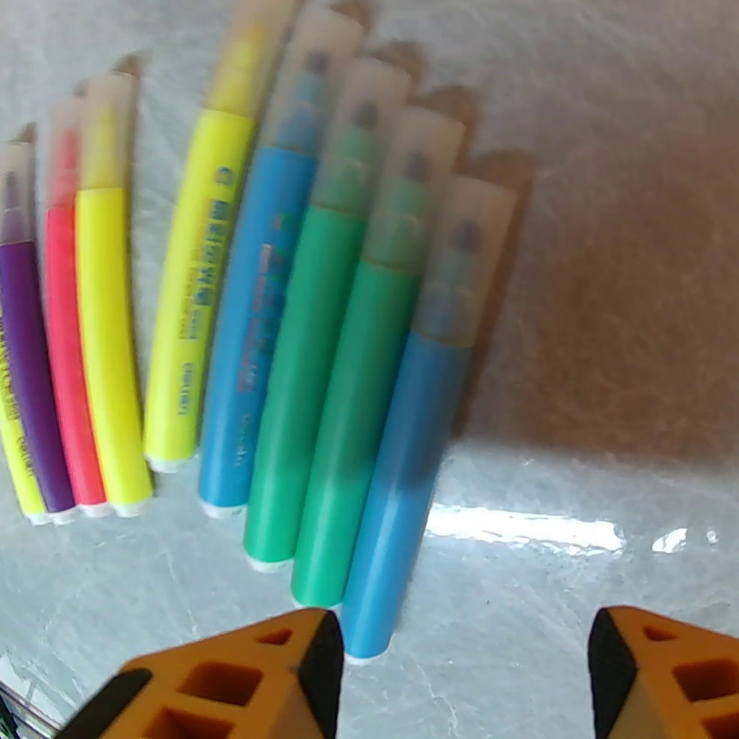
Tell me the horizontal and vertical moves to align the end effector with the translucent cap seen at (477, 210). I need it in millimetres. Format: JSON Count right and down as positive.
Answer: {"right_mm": 4, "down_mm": -50}
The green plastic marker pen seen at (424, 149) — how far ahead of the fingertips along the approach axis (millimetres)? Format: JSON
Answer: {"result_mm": 75}
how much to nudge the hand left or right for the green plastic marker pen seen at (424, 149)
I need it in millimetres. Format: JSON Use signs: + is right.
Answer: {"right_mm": -8}
